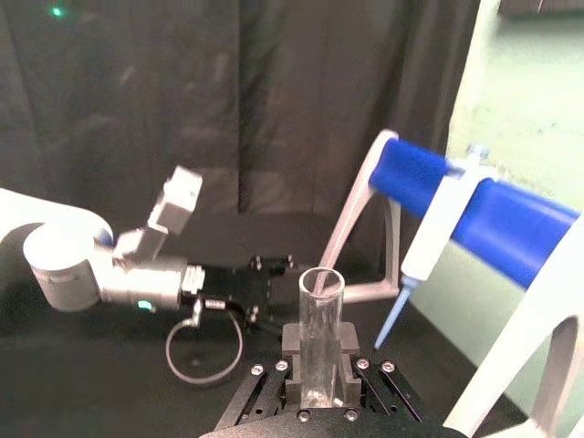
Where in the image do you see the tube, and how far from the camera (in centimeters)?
(319, 311), 13.3 centimeters

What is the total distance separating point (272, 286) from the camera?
1.962 feet

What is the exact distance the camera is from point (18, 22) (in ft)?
1.901

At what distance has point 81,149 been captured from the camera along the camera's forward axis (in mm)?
683

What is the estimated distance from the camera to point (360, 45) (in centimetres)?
75.0

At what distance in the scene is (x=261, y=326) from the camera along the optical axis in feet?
1.237

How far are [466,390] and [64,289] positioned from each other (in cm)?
38.9

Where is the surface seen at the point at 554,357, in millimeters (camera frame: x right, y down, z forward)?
(242, 126, 327)

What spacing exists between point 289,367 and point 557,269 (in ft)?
0.750

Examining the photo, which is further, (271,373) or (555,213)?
(555,213)

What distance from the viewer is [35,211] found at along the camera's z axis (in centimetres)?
37.9

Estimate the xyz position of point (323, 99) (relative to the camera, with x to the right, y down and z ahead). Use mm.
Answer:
(71, -265, 786)

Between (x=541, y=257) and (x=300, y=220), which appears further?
(x=300, y=220)

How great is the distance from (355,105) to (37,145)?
25.27 inches

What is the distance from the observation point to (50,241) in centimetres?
34.9

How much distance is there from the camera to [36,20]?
58.3 centimetres

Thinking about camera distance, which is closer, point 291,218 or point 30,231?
point 30,231

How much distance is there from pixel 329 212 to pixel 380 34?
421 mm
